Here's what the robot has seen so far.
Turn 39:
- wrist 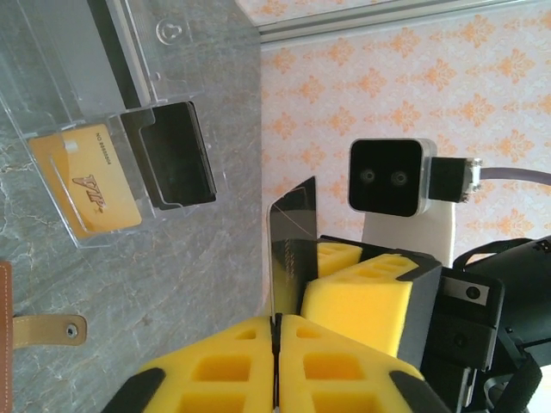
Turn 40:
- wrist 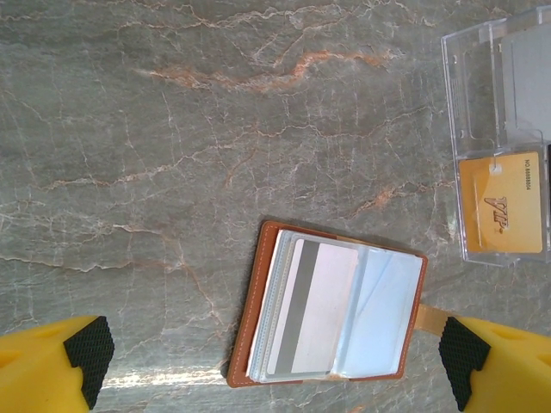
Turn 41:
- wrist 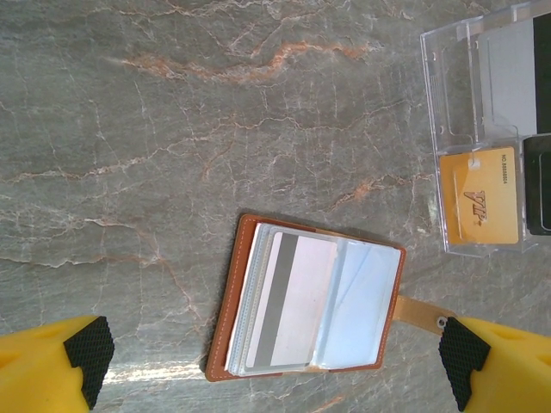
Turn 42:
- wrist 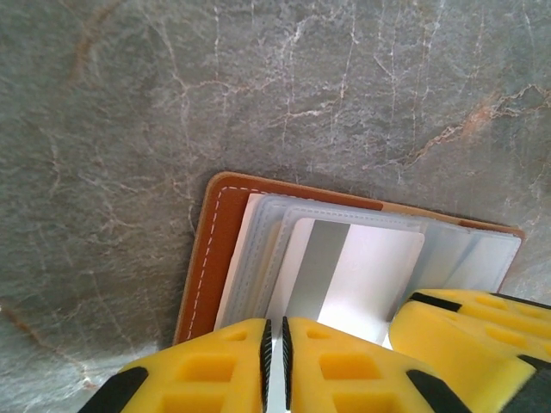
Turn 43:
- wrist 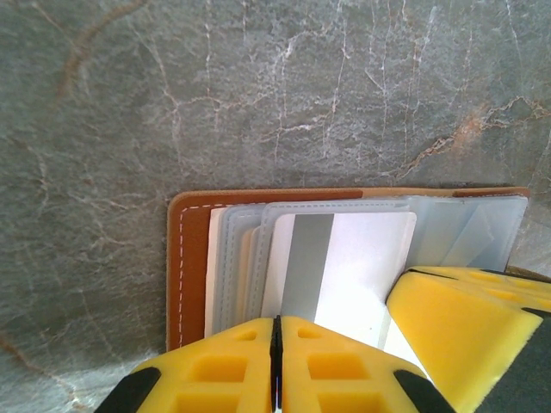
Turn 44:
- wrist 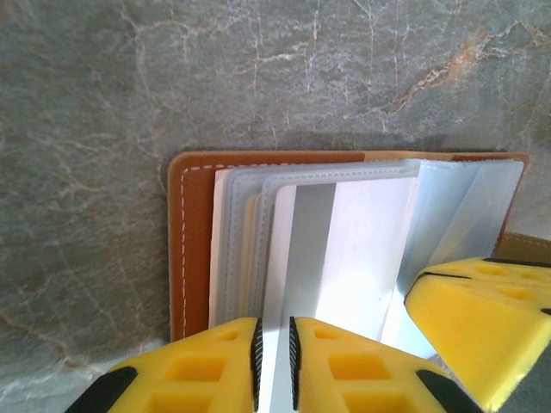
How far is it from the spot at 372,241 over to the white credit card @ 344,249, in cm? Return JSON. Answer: {"estimate_cm": 1.1}
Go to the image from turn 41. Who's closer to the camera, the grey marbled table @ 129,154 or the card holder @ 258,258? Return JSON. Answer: {"estimate": "grey marbled table"}
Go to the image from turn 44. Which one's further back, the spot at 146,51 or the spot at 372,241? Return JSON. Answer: {"estimate": "spot at 372,241"}
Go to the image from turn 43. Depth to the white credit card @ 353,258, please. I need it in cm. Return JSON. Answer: {"estimate_cm": 10.4}
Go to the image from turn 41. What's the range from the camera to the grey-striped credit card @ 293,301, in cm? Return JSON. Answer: {"estimate_cm": 22.3}
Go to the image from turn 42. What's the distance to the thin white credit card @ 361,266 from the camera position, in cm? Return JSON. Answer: {"estimate_cm": 10.9}
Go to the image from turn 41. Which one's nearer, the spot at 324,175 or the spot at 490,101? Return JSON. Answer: {"estimate": "spot at 324,175"}
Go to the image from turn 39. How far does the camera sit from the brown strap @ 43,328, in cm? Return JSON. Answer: {"estimate_cm": 23.9}
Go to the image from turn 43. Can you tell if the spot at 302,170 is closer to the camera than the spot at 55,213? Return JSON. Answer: {"estimate": false}
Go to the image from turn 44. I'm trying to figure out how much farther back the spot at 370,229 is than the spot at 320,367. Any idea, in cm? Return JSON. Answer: {"estimate_cm": 4.1}
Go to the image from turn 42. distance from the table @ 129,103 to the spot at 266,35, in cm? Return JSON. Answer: {"estimate_cm": 3.4}
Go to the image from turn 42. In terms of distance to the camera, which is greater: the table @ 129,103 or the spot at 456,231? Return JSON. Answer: {"estimate": "spot at 456,231"}
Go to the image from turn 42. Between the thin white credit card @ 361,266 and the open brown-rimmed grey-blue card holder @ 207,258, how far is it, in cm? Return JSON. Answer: {"estimate_cm": 5.1}
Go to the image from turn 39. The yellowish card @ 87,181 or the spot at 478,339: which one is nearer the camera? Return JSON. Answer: {"estimate": "spot at 478,339"}
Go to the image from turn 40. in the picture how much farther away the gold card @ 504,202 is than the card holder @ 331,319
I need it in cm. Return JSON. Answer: {"estimate_cm": 5.0}
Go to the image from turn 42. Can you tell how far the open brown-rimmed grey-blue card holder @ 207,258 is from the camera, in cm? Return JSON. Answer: {"estimate_cm": 8.6}
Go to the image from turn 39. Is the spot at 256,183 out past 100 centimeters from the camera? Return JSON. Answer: {"estimate": false}
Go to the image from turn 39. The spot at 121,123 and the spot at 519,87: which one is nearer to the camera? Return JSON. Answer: {"estimate": "spot at 121,123"}
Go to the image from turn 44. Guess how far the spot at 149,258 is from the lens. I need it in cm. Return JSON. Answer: {"estimate_cm": 8.4}
